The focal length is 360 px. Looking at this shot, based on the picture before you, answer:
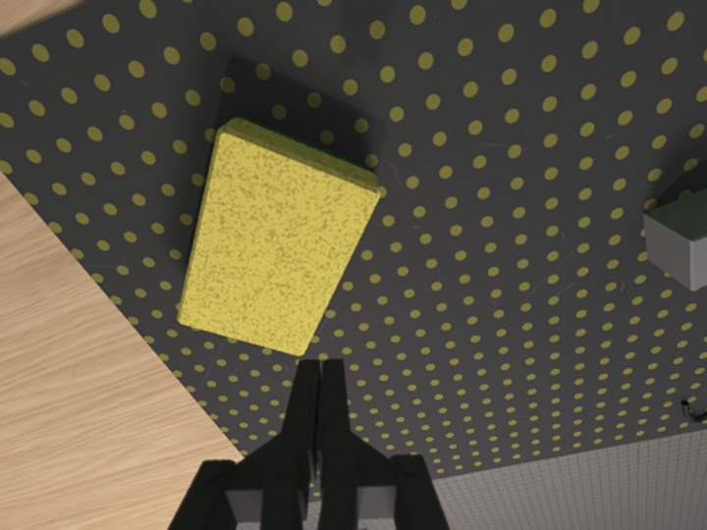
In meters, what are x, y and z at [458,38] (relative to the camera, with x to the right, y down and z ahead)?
(0.045, -0.098, 0.157)

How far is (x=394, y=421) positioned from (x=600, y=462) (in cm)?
164.9

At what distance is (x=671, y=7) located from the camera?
0.500 ft

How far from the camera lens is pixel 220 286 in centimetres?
18.5

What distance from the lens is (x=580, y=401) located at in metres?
0.290

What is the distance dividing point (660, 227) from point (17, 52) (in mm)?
319

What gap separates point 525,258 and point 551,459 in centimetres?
160.1

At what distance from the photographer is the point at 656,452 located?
4.686 feet

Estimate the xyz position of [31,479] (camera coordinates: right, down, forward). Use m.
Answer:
(-0.297, 0.198, 0.333)

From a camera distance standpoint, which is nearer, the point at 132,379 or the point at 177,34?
the point at 177,34

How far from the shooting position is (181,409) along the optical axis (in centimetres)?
28.6

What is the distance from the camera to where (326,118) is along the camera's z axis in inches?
6.79

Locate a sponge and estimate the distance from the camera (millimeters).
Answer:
(273, 236), 171 millimeters

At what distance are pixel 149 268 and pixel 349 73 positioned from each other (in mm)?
157

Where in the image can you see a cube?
[679,238]

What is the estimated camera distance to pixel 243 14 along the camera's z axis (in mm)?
150

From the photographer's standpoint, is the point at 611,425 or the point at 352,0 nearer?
the point at 352,0

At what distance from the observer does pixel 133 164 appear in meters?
0.182

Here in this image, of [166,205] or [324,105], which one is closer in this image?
[324,105]
